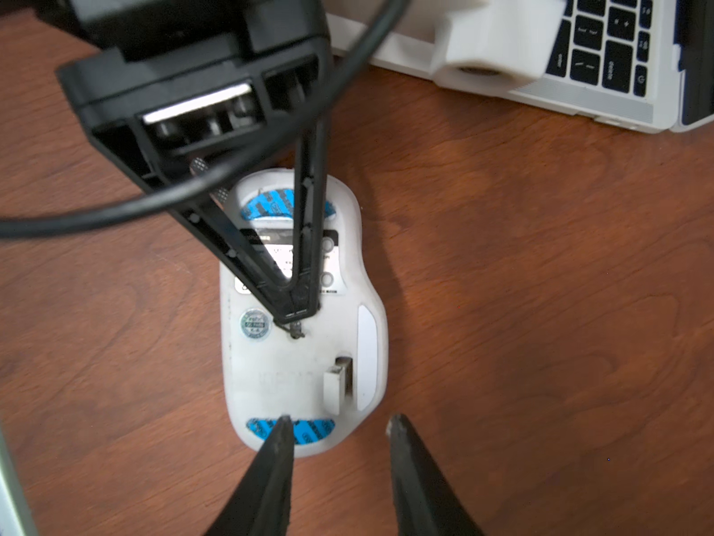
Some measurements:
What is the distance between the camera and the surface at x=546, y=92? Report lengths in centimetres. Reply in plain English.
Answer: Around 16.5 cm.
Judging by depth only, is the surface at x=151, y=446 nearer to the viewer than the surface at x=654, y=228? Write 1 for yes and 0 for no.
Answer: 1
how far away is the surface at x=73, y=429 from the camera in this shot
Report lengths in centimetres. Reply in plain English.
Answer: Maybe 13.2 cm.
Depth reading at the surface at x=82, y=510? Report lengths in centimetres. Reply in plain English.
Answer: Roughly 13.1 cm.
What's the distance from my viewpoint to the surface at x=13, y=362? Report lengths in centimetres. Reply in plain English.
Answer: Around 13.1 cm.
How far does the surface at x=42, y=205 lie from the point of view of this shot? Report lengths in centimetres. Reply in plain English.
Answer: 13.7 cm or so.
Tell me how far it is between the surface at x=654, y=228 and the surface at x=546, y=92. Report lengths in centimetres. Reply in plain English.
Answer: Close to 9.6 cm.
